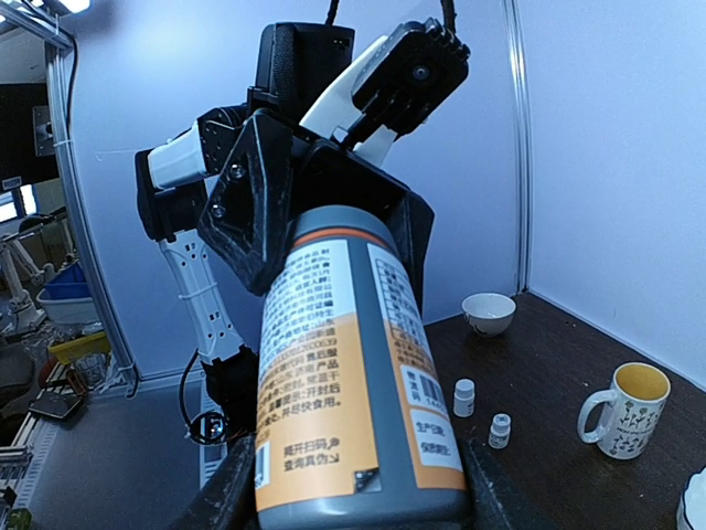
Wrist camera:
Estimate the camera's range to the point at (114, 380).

685 millimetres

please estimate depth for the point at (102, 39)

502 millimetres

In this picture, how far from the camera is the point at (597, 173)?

680 millimetres

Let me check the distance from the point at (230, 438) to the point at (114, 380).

366 millimetres

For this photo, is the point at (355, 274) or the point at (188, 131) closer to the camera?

The point at (355, 274)

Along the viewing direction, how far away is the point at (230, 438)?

541 millimetres

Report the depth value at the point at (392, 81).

159 millimetres

